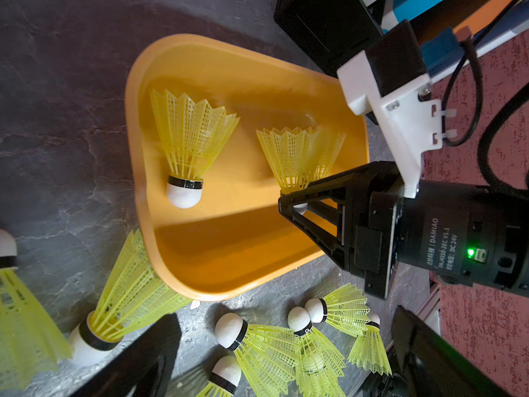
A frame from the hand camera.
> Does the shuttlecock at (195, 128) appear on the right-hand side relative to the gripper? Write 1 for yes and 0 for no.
0
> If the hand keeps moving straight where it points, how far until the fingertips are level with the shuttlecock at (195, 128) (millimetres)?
96 mm.
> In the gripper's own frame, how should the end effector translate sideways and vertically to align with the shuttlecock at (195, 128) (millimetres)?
Left by 63 mm; up by 58 mm.
